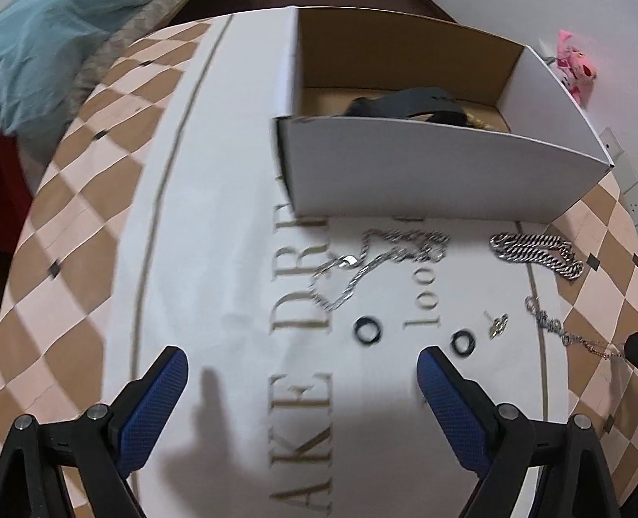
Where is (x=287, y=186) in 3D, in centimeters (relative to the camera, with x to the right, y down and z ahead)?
(-1.4, -3.3, 13.5)

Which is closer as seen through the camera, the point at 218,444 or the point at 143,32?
the point at 218,444

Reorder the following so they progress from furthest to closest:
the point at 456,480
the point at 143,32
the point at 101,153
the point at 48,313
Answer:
the point at 143,32, the point at 101,153, the point at 48,313, the point at 456,480

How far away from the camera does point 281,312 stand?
14.0 centimetres

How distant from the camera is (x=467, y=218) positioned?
0.161m

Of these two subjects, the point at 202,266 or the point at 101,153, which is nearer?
the point at 202,266

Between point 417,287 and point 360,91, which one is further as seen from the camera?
point 360,91

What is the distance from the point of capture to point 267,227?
0.157 metres

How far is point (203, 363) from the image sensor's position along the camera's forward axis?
0.129m

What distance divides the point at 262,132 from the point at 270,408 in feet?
0.543

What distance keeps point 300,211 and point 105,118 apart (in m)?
0.217

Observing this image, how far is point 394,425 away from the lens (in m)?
0.120

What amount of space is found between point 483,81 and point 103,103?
0.345 m

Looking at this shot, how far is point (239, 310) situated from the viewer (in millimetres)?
140

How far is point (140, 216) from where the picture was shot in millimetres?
160

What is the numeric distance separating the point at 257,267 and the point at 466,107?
20.4 cm

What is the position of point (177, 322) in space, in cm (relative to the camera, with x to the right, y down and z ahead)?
(-7.1, 3.2, 13.7)

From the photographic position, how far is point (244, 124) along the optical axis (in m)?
0.188

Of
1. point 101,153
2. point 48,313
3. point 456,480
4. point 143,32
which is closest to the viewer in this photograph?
point 456,480

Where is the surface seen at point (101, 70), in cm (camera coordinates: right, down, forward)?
(-32.0, -28.9, 29.4)

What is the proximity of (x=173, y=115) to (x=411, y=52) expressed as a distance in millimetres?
184

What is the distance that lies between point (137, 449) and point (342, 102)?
224 mm

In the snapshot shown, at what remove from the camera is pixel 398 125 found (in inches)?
3.79
